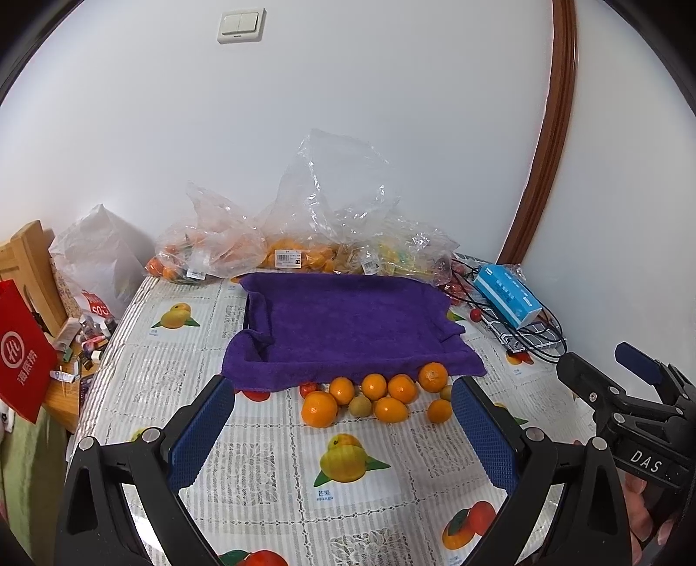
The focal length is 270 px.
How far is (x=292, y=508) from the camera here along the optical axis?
205mm

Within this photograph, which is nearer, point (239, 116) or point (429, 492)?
point (429, 492)

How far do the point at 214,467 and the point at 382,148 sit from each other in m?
0.62

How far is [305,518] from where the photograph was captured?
7.85 inches

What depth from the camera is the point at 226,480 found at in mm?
213

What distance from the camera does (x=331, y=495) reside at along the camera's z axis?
0.729 ft

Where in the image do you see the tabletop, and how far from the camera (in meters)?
[270,488], 0.217 meters

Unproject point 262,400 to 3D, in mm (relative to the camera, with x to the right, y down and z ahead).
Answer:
(-101, 122, 305)

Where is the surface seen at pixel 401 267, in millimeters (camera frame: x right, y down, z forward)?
(113, -67, 505)

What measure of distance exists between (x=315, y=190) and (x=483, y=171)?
1.603ft

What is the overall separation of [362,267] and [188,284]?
1.137 feet

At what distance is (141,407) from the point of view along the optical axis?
249 millimetres

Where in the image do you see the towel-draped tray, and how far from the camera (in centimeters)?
(348, 327), 42.9 centimeters

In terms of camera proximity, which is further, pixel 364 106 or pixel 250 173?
pixel 250 173

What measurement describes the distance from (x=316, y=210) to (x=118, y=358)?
376mm

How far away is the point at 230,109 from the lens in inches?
15.53

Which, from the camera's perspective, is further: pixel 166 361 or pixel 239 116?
pixel 239 116

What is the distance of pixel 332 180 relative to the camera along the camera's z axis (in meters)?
0.42

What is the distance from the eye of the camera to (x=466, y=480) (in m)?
0.24
